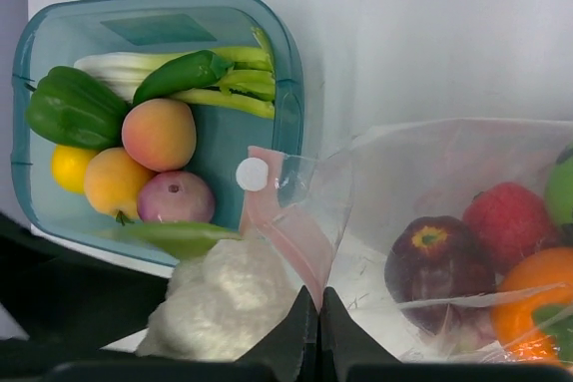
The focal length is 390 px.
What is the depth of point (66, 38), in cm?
44.6
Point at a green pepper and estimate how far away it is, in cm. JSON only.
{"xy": [74, 110], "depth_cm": 40.6}
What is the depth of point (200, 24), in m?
0.372
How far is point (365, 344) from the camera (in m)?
0.089
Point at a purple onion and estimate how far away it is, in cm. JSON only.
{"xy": [174, 196], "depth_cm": 39.8}
